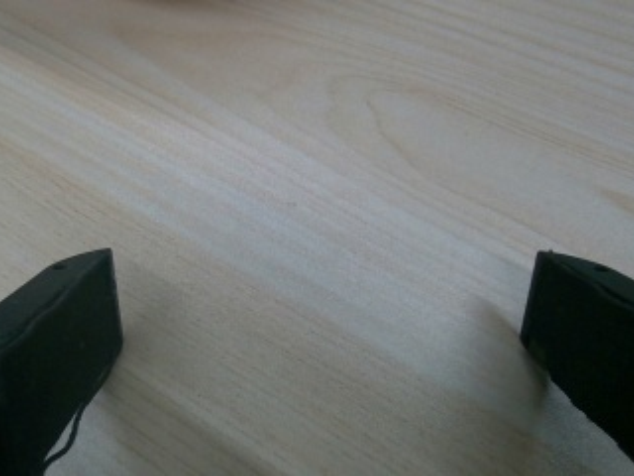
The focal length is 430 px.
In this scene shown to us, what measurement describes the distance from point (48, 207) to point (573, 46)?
0.564 feet

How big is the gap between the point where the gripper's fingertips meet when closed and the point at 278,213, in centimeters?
1.6

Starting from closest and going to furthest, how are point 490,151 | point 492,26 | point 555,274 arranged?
point 555,274, point 490,151, point 492,26

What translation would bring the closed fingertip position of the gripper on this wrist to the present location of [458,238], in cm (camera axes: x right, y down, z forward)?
(3.6, -0.6, 0.1)

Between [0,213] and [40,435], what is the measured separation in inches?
2.95

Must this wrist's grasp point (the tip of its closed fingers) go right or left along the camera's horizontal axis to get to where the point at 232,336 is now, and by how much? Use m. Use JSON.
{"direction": "left", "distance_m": 0.019}

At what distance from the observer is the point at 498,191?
0.121m

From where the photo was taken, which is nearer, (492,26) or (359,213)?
(359,213)

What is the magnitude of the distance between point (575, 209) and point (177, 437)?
11.4cm

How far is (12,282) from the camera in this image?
99mm

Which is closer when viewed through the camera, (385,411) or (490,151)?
(385,411)

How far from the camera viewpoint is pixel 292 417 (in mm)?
91

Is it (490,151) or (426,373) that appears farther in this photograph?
(490,151)

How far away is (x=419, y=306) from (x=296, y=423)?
39mm

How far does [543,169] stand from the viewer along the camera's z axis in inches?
4.95

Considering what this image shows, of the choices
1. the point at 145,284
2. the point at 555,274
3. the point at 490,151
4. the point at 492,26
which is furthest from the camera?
the point at 492,26

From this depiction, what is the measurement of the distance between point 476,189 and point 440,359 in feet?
0.160

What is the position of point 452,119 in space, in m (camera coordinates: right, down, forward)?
(0.040, -0.035, 0.132)

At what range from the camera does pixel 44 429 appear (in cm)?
5.9

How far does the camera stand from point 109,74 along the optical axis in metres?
0.133

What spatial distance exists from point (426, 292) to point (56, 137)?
0.367 feet

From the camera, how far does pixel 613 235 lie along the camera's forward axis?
0.384ft

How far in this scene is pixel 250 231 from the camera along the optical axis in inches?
4.34

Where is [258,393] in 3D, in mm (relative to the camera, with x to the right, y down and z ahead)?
(-13, 34, 92)

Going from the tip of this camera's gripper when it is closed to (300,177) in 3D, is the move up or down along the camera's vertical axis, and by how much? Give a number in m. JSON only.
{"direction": "up", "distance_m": 0.023}

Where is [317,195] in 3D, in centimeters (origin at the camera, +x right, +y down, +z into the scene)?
(0.0, -1.1, 11.7)

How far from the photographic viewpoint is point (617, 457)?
0.092m
